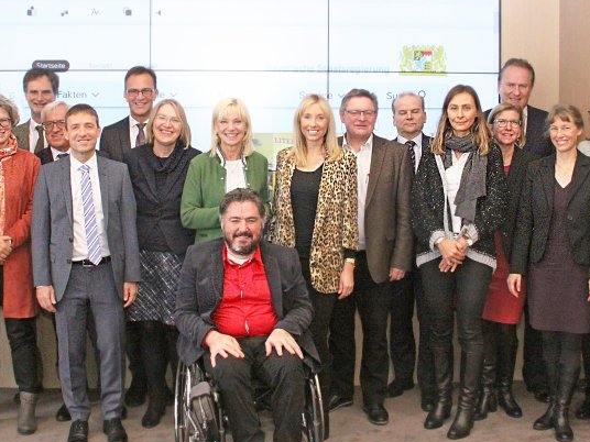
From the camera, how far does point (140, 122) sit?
14.7ft

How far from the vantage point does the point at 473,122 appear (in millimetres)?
3865

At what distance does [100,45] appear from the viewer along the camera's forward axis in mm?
4939

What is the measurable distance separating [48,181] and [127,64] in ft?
4.92

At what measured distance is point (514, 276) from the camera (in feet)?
12.6

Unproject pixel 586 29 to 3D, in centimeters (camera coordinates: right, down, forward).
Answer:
(212, -140, 598)

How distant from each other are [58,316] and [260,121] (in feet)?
6.39

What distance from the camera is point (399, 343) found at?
4620 mm

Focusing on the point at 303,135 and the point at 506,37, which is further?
the point at 506,37

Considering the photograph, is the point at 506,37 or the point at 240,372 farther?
the point at 506,37

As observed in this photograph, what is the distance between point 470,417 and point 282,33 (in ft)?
8.54

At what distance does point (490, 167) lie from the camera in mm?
3791

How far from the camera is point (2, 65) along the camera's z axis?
4.85m

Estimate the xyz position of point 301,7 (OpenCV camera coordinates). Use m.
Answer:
(0.04, -1.34, 5.08)

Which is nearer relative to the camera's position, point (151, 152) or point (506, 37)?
point (151, 152)

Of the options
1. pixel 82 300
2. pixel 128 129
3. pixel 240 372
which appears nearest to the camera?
pixel 240 372

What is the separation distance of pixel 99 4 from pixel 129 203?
177 cm

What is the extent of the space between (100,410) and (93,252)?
3.45ft

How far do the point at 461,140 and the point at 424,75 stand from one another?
141 centimetres

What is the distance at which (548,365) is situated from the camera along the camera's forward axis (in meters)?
3.97

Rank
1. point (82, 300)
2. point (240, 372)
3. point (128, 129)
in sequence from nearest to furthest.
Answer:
point (240, 372)
point (82, 300)
point (128, 129)

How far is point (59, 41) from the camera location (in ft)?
16.1

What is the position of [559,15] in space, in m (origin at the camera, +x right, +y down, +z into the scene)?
(1.81, -1.41, 5.61)
